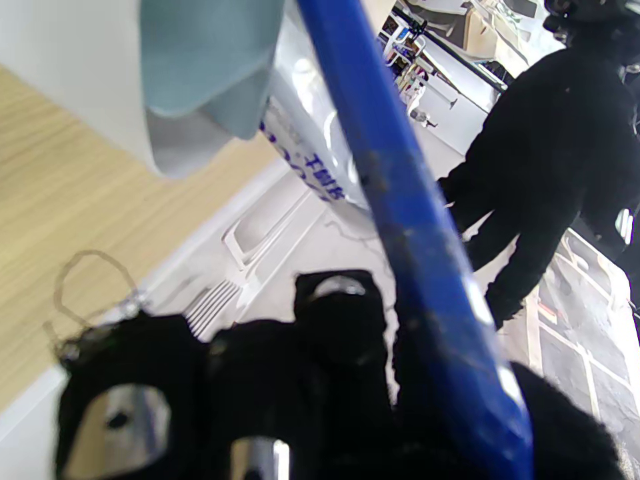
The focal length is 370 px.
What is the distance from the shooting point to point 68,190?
27.7 centimetres

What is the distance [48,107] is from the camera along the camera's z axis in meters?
0.217

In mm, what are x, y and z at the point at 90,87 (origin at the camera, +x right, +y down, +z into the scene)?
(-56, -37, 94)

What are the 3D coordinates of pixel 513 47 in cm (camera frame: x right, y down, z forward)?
(72.7, -72.1, 131.4)

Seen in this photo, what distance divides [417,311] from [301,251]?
0.629m

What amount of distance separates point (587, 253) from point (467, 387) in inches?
55.55

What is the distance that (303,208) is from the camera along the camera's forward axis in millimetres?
776

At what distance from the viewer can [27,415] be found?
431 mm

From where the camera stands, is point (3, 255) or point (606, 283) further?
point (606, 283)

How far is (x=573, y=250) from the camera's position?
1144mm

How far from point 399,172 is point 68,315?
430mm

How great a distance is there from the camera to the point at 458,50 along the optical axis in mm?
1370

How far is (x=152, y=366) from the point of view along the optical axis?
77 mm

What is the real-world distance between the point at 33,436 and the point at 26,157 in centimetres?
36.9

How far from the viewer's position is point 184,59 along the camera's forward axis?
0.326ft

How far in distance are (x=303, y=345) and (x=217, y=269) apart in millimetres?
566

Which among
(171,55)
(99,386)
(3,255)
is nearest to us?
(99,386)

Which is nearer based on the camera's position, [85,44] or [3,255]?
[85,44]

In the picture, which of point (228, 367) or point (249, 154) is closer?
point (228, 367)

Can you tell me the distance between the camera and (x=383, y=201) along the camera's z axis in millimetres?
87

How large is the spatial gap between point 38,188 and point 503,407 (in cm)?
29.1

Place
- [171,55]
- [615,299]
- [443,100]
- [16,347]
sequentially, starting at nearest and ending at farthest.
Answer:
[171,55], [16,347], [615,299], [443,100]

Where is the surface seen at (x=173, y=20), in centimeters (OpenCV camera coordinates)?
(-3.8, -5.8, 9.9)
